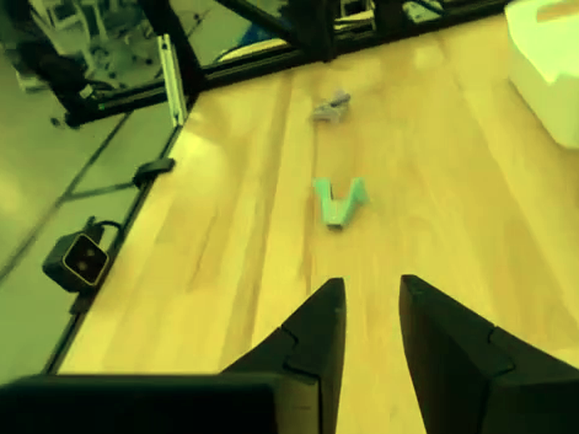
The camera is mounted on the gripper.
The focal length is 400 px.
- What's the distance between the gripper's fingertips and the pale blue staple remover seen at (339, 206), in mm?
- 274 millimeters
